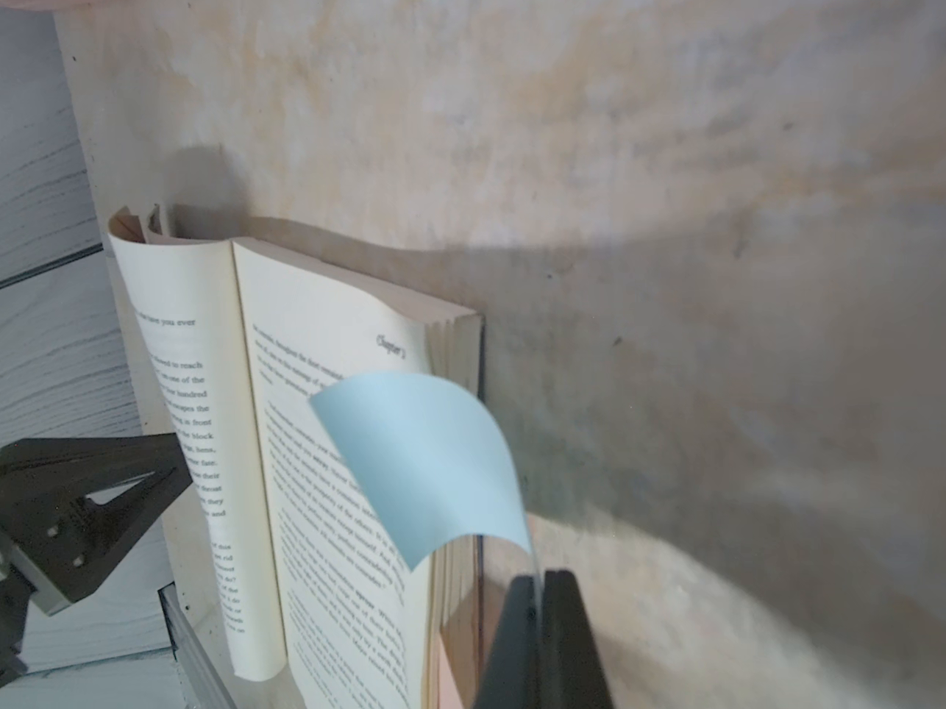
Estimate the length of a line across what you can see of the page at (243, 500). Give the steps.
True size ~ 19.4 cm
Opposite edges: (171, 246), (284, 643)
Size in pixels = sqrt((284 - 171)**2 + (643 - 246)**2) = 413 px
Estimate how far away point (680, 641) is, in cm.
10.1
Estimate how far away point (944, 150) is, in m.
0.061
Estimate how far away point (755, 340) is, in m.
0.080
